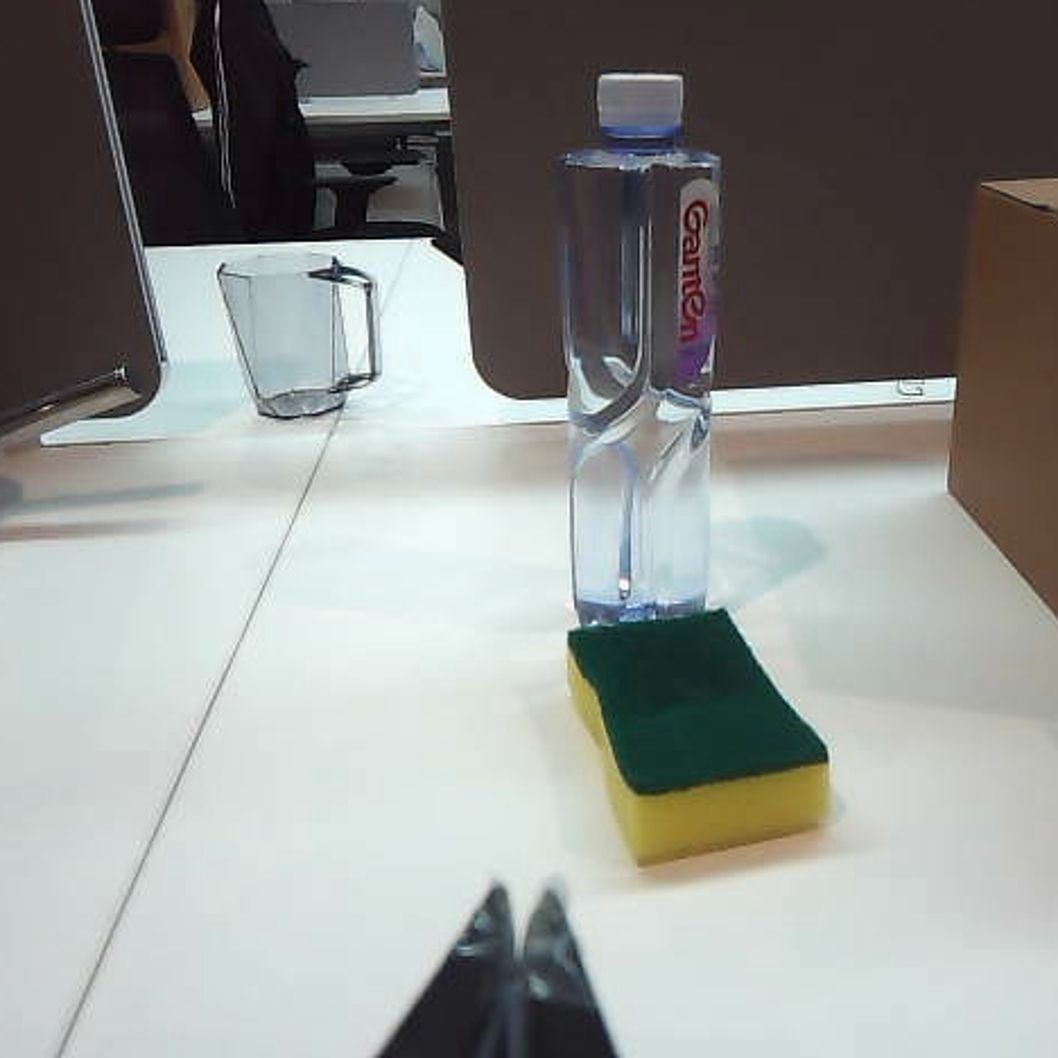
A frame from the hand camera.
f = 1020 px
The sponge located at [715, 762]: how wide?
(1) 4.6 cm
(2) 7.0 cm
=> 2
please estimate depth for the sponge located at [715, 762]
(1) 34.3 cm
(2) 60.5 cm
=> 1
